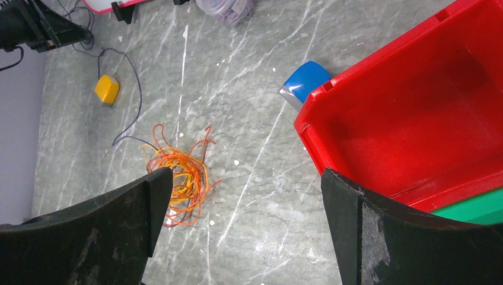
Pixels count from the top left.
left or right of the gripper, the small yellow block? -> I'd say left.
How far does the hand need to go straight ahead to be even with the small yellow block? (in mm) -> That'd be 303 mm.
